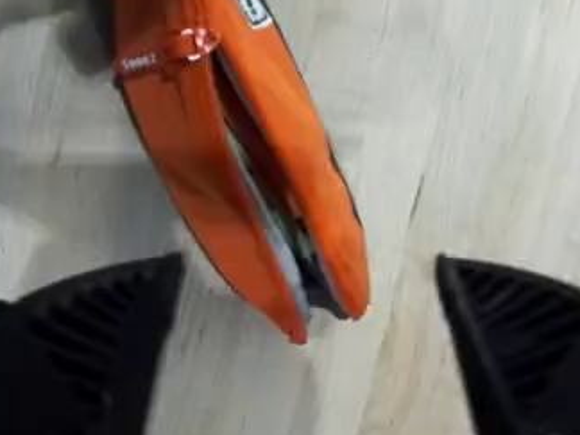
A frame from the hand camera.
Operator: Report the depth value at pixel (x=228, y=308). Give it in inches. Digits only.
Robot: 15.3
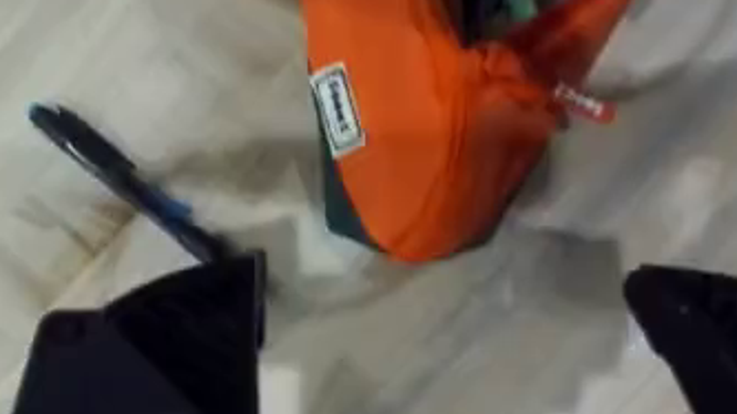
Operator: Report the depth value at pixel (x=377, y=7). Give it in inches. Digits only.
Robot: 12.6
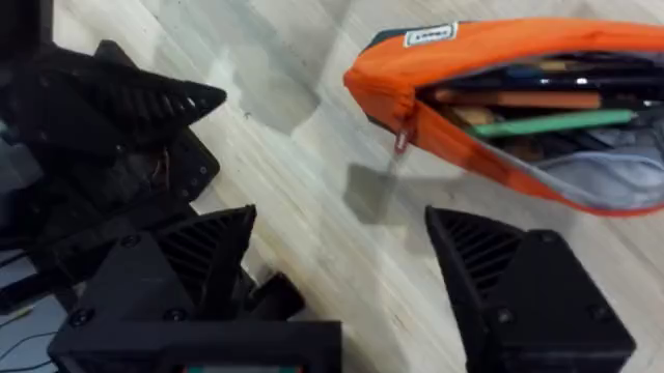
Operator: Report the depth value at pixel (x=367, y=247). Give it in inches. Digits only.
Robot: 14.9
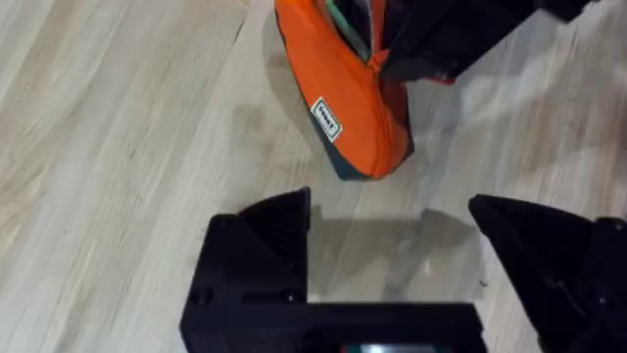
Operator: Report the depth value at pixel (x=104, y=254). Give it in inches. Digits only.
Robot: 14.0
